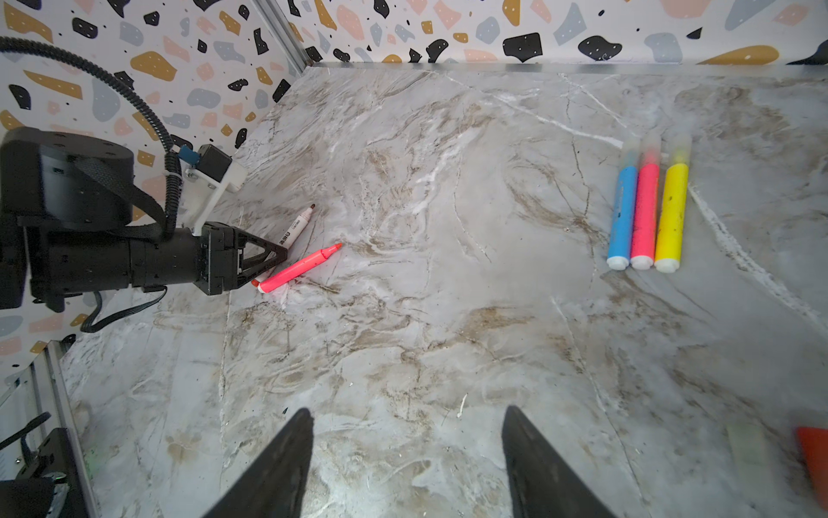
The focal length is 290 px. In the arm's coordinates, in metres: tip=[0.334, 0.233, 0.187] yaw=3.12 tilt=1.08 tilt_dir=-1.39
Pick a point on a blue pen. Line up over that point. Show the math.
Blue pen: pixel (628, 177)
Going straight down, the gripper lands at: (481, 442)
Offset right in the picture ≈ 0.166 m
Offset up in the picture ≈ 0.195 m
Picture right, in the arm's axes = (cos(yaw), sin(yaw)) = (cos(3.12), sin(3.12)) = (-1.000, 0.022)
Picture up, in the arm's axes = (-sin(yaw), cos(yaw)) = (-0.022, -1.000)
Move = offset right × picture right + offset up × picture up = 0.166 × (-1.000, 0.022) + 0.195 × (-0.022, -1.000) = (-0.170, -0.191) m
New position = tip + move = (0.334, 0.233) + (-0.170, -0.191) = (0.164, 0.042) m
Distance to move = √((-0.170)² + (-0.191)²) = 0.256 m
Lined up already (within 0.02 m)? 0.256 ≥ 0.02, so no
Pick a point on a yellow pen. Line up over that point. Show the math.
Yellow pen: pixel (671, 223)
Going straight down, the gripper lands at: (481, 442)
Offset right in the picture ≈ 0.176 m
Offset up in the picture ≈ 0.140 m
Picture right, in the arm's axes = (cos(yaw), sin(yaw)) = (cos(3.12), sin(3.12)) = (-1.000, 0.022)
Picture up, in the arm's axes = (-sin(yaw), cos(yaw)) = (-0.022, -1.000)
Move = offset right × picture right + offset up × picture up = 0.176 × (-1.000, 0.022) + 0.140 × (-0.022, -1.000) = (-0.179, -0.136) m
New position = tip + move = (0.334, 0.233) + (-0.179, -0.136) = (0.155, 0.097) m
Distance to move = √((-0.179)² + (-0.136)²) = 0.225 m
Lined up already (within 0.02 m)? 0.225 ≥ 0.02, so no
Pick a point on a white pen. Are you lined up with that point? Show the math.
White pen: pixel (303, 218)
Going straight down, the gripper lands at: (481, 442)
Offset right in the picture ≈ -0.213 m
Offset up in the picture ≈ 0.261 m
Picture right, in the arm's axes = (cos(yaw), sin(yaw)) = (cos(3.12), sin(3.12)) = (-1.000, 0.022)
Picture up, in the arm's axes = (-sin(yaw), cos(yaw)) = (-0.022, -1.000)
Move = offset right × picture right + offset up × picture up = -0.213 × (-1.000, 0.022) + 0.261 × (-0.022, -1.000) = (0.207, -0.266) m
New position = tip + move = (0.334, 0.233) + (0.207, -0.266) = (0.541, -0.033) m
Distance to move = √(0.207² + (-0.266)²) = 0.337 m
Lined up (within 0.02 m)? 0.337 ≥ 0.02, so no
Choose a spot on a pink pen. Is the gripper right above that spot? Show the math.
Pink pen: pixel (317, 257)
Going straight down, the gripper lands at: (481, 442)
Offset right in the picture ≈ -0.174 m
Offset up in the picture ≈ 0.189 m
Picture right, in the arm's axes = (cos(yaw), sin(yaw)) = (cos(3.12), sin(3.12)) = (-1.000, 0.022)
Picture up, in the arm's axes = (-sin(yaw), cos(yaw)) = (-0.022, -1.000)
Move = offset right × picture right + offset up × picture up = -0.174 × (-1.000, 0.022) + 0.189 × (-0.022, -1.000) = (0.170, -0.193) m
New position = tip + move = (0.334, 0.233) + (0.170, -0.193) = (0.504, 0.040) m
Distance to move = √(0.170² + (-0.193)²) = 0.257 m
Lined up (within 0.02 m)? 0.257 ≥ 0.02, so no
